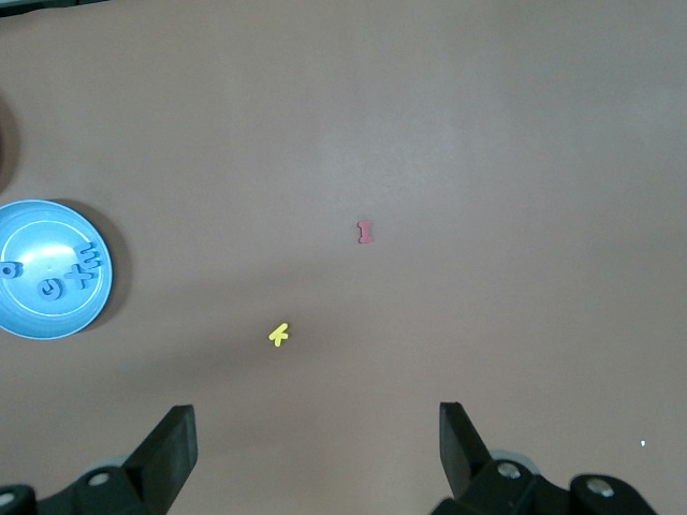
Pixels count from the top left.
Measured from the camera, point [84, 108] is 58.0 centimetres away.
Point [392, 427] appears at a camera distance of 65.3 centimetres.
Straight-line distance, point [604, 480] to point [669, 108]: 72.6 centimetres.
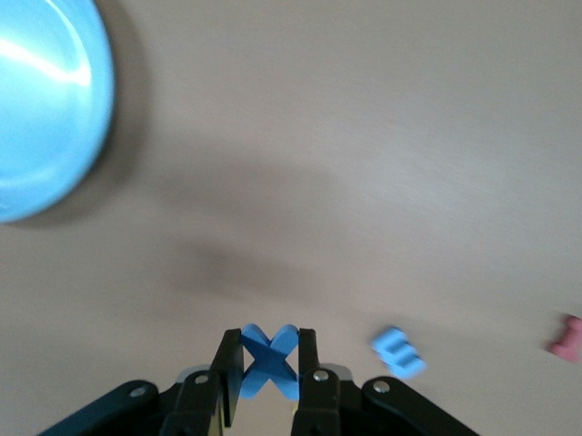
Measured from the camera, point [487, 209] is 25.4 centimetres away.
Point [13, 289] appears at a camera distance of 27.3 centimetres.
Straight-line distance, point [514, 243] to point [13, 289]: 38.4 centimetres.
